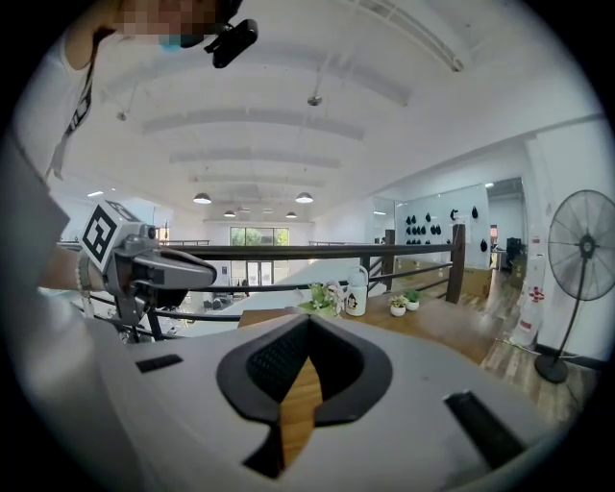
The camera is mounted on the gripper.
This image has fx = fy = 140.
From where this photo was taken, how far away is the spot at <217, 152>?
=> ~3408 mm.
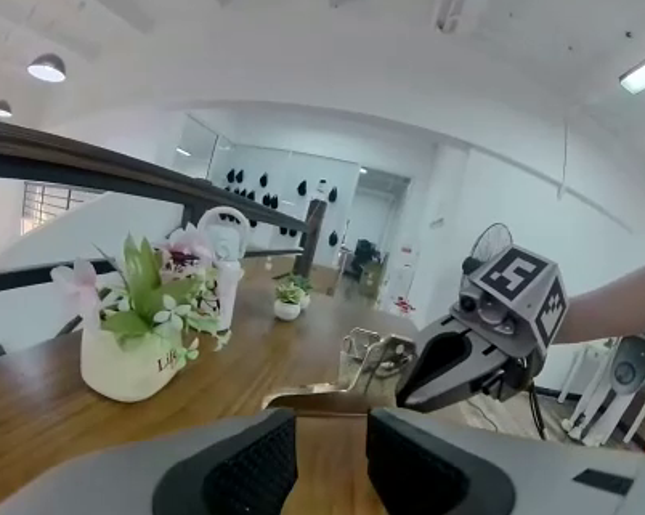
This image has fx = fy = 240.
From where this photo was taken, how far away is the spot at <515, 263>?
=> ~201 mm.
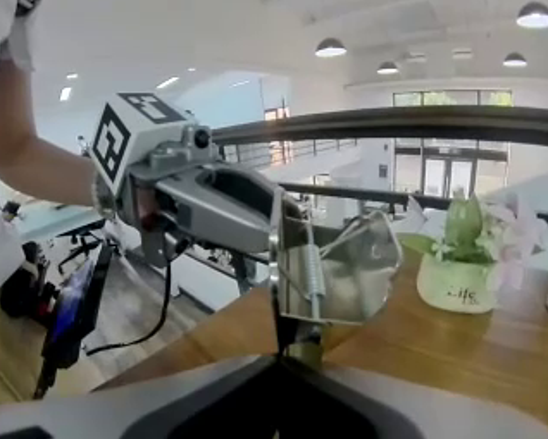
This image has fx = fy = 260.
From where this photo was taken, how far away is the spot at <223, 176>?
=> ~238 mm.
